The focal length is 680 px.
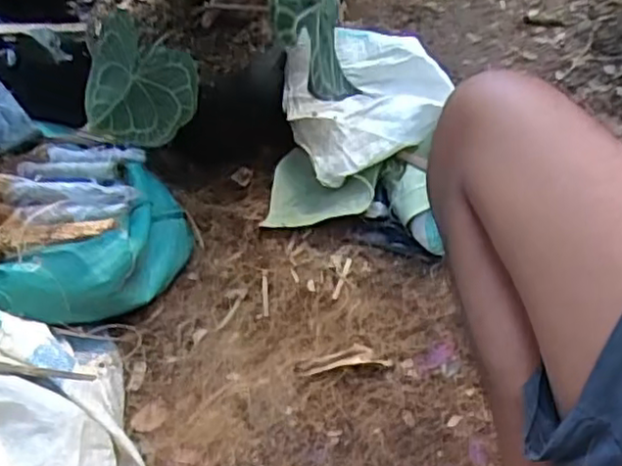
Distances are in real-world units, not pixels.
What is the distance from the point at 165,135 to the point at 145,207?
0.289ft

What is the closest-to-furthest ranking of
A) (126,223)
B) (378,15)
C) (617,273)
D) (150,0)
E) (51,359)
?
(617,273)
(51,359)
(126,223)
(150,0)
(378,15)

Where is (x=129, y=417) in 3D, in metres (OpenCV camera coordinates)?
(-0.210, 0.218, 0.804)

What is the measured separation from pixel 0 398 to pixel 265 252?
1.284 feet

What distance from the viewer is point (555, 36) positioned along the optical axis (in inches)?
47.28

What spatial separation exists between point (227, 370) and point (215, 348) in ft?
0.116

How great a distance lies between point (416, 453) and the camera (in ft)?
2.440

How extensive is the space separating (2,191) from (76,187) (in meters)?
0.072

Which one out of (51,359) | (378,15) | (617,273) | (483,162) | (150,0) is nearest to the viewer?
(617,273)

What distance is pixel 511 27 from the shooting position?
1.219 m

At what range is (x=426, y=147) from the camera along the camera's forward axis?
922 millimetres

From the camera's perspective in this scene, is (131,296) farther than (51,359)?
Yes

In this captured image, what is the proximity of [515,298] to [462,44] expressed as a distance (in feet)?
2.558

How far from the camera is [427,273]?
2.938 feet

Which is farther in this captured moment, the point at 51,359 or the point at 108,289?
the point at 108,289

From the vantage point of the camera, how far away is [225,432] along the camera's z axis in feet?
2.537

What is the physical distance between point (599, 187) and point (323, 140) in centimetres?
52.2

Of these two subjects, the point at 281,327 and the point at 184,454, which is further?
the point at 281,327

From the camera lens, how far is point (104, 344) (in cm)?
81.2

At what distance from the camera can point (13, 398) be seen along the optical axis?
0.651 metres

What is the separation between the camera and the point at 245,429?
777mm

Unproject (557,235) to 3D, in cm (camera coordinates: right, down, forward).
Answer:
(17.0, 0.2, 45.3)

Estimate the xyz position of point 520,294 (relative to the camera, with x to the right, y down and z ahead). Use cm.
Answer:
(16.2, 4.7, 50.7)
